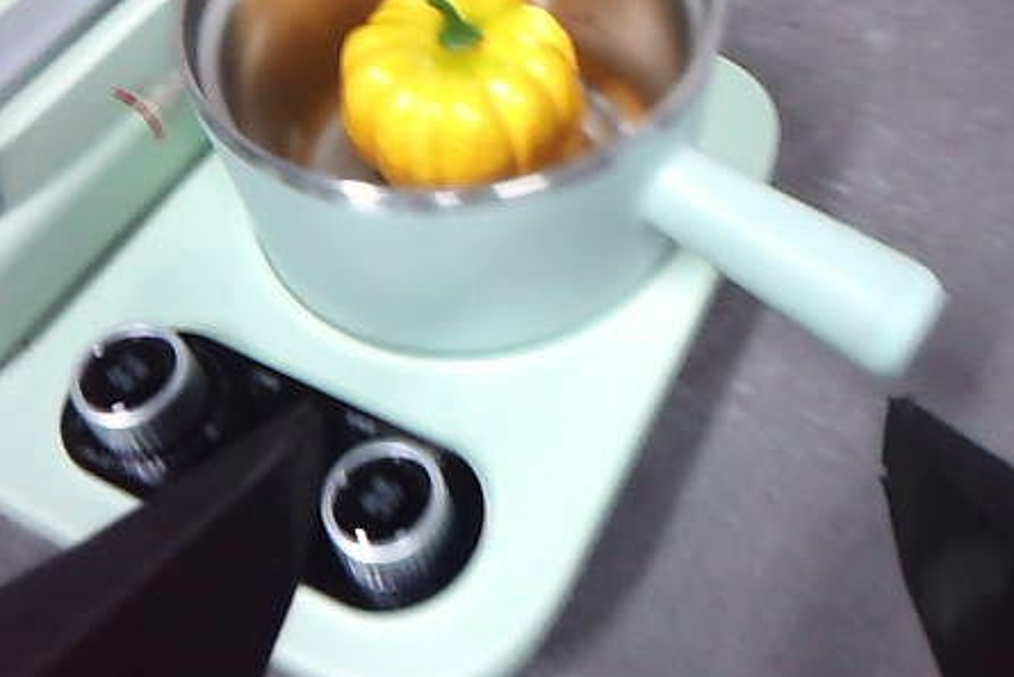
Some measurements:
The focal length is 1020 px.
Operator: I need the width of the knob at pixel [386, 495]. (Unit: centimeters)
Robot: 3.1
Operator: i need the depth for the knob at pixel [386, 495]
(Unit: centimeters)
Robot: 27.5
